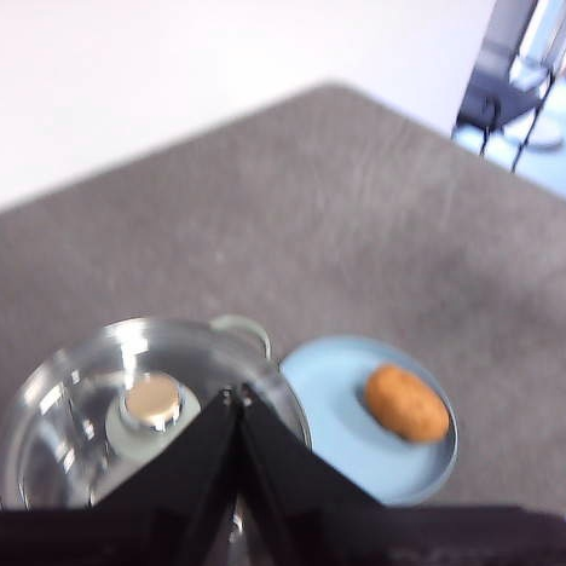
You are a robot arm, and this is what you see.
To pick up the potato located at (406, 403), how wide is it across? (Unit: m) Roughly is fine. 0.07 metres
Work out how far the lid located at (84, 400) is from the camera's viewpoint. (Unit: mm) 475 millimetres
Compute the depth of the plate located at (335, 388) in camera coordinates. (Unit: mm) 635 millimetres
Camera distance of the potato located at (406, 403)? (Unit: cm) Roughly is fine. 57 centimetres
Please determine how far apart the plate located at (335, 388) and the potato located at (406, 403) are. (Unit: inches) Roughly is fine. 4 inches
